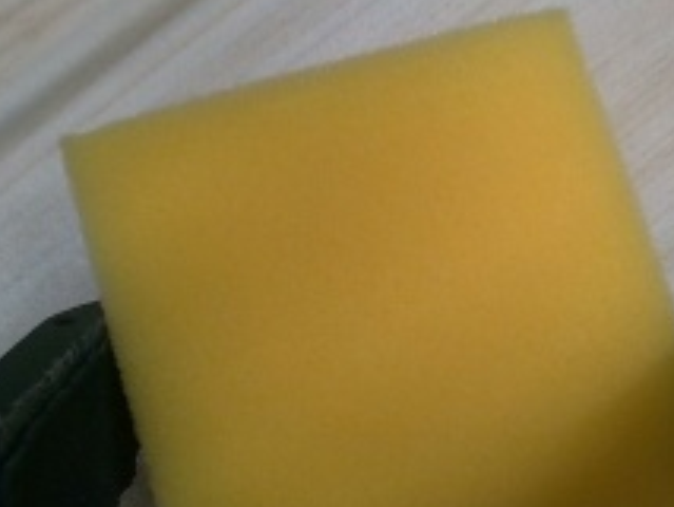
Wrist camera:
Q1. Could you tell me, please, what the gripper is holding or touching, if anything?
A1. It isn't clear whether the gripper is holding anything, though a dark object at the lower left meets the edge of the yellow foam in view.

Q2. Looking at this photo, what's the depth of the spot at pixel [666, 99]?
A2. Maybe 12.7 centimetres.

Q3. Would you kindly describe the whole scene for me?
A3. A yellow, straight-edged piece of foam fills most of the view, with its lower part running out of the frame. Behind it is a pale surface with a streaky wood grain, and a dark object with a ridged edge shows at the lower left. The picture is slightly blurry, and the lower right corner is in shadow.

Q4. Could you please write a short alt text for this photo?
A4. A yellow foam block seen up close above a pale, wood-grained surface.

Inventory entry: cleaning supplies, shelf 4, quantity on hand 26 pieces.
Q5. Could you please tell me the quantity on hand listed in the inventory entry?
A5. 26 pieces

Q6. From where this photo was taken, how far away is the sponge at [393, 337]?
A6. Somewhere near 7.7 centimetres.

